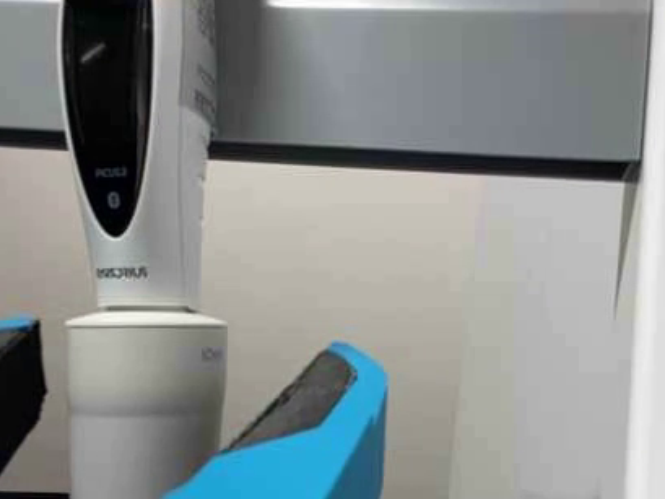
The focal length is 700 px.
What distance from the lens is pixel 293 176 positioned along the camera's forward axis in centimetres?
90.6

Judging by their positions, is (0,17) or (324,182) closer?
(0,17)

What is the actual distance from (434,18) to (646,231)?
0.255 feet

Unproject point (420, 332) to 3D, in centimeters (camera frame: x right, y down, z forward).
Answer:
(11.0, 10.4, 87.3)

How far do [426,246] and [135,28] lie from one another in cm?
72.8

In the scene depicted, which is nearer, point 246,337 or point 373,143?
point 373,143

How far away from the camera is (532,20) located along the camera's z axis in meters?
0.184

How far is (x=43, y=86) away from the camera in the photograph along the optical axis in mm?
212

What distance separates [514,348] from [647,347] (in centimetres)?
23.6

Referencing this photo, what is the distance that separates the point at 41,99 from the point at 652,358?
6.95 inches

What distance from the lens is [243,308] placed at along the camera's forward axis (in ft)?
3.063

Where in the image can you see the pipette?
(132,148)

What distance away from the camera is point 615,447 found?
16.2 cm

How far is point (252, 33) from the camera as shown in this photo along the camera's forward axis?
7.87 inches

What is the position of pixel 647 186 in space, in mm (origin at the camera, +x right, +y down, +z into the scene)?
(75, -15, 166)

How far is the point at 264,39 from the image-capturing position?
0.653 feet

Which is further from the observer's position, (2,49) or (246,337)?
(246,337)

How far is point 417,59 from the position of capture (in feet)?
0.619
